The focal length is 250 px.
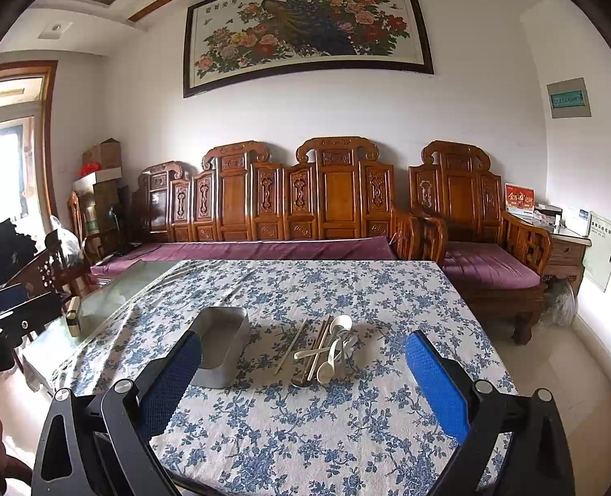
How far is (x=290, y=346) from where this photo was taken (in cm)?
50.3

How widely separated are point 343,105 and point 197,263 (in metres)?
1.28

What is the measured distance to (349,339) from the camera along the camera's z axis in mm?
496

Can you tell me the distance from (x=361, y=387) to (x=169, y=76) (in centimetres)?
236.2

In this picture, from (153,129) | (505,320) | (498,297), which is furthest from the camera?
(153,129)

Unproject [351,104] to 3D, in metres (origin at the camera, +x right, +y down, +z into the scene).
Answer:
(0.292, -0.928, 1.411)

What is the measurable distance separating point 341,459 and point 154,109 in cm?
239.6

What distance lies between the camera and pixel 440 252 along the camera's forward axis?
36.70 inches

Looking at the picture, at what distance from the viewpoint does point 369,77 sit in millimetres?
1324

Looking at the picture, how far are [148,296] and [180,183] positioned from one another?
4.120 feet

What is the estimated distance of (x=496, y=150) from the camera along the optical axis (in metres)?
1.28

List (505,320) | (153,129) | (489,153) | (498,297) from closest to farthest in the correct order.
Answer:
(498,297) → (505,320) → (489,153) → (153,129)

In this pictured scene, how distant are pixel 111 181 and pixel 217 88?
3.890 feet

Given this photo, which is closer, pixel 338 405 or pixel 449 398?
pixel 449 398

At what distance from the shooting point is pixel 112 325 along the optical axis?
0.56 meters

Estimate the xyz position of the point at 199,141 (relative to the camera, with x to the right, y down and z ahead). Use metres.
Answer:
(-0.784, -0.804, 1.642)

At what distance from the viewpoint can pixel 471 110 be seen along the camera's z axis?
48.77 inches

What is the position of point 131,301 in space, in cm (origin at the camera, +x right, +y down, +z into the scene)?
(-59.9, 17.4, 69.6)

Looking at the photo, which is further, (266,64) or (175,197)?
(175,197)

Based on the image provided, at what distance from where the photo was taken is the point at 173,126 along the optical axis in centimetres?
163.0

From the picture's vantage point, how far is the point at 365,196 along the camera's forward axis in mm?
1488

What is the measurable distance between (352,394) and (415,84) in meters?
1.73
